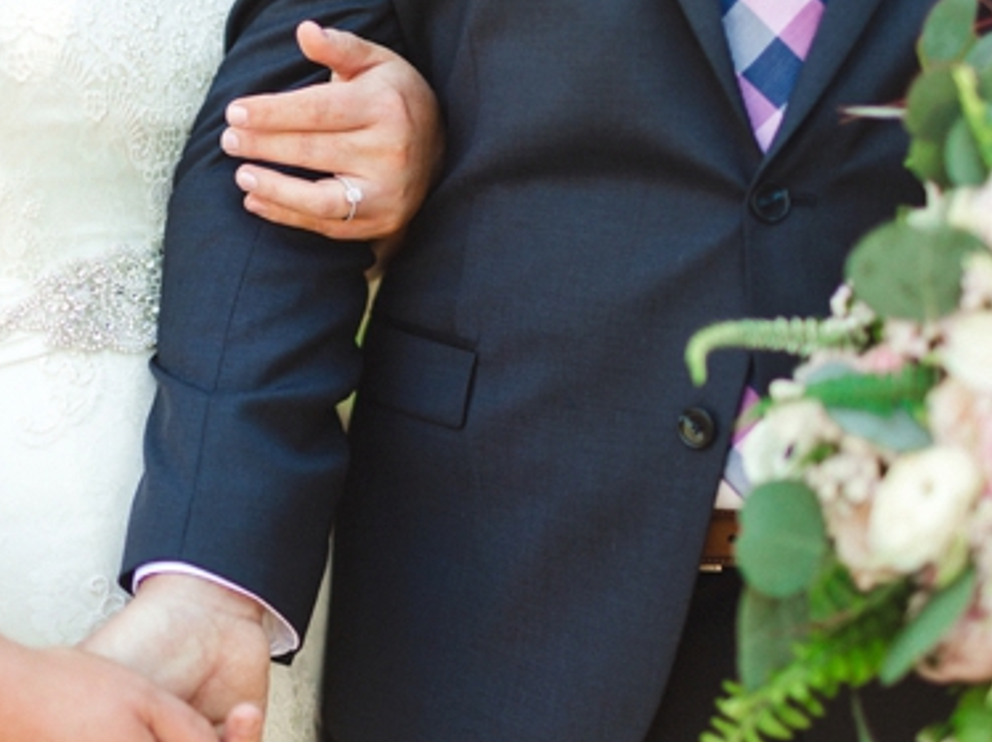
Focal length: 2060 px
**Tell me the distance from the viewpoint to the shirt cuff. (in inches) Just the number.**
46.6

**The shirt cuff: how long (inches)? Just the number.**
3.9

